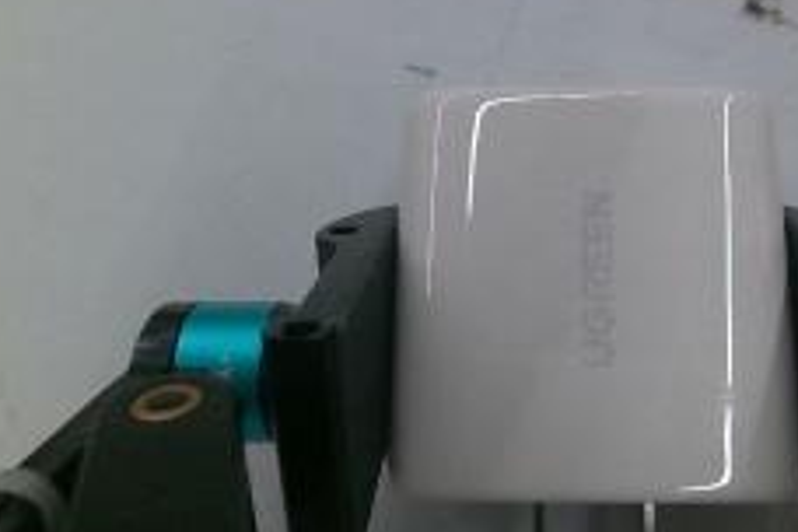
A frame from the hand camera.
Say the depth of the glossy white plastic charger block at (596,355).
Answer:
Approximately 7.3 cm.
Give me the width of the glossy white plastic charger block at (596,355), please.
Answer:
Approximately 3.9 cm.
